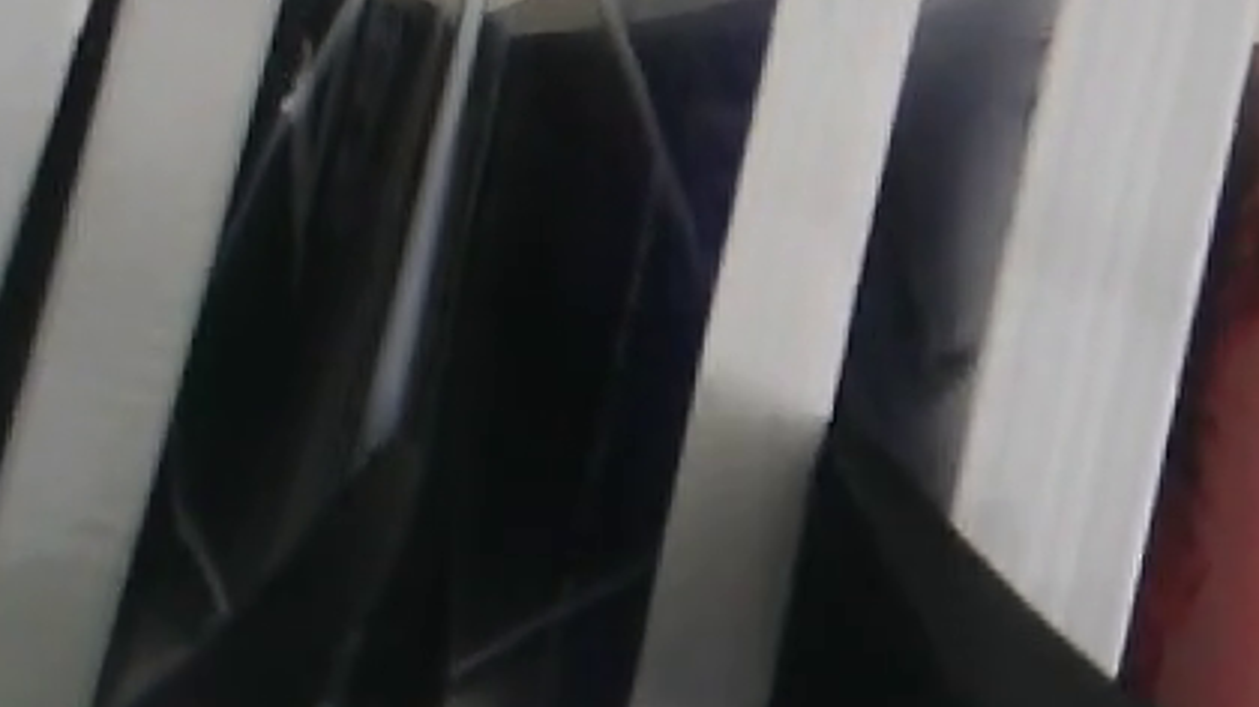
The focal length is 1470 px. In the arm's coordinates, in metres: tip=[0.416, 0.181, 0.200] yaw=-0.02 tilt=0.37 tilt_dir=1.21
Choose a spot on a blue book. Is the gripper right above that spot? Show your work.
Blue book: pixel (783, 265)
Where the gripper would land: (636, 550)
Gap right in the image: about 0.012 m
Gap up in the image: about 0.023 m
Image right, in the arm's axes = (cos(yaw), sin(yaw)) = (cos(-0.02), sin(-0.02)) = (1.000, -0.020)
Image up, in the arm's axes = (-sin(yaw), cos(yaw)) = (0.020, 1.000)
Move = gap right * image right + gap up * image up = 0.012 * (1.000, -0.020) + 0.023 * (0.020, 1.000) = (0.012, 0.023) m
New position = tip + move = (0.416, 0.181) + (0.012, 0.023) = (0.428, 0.204) m
Length of the move = sqrt(0.012^2 + 0.023^2) = 0.026 m
Lined up (within 0.02 m)? 0.026 >= 0.02, so no
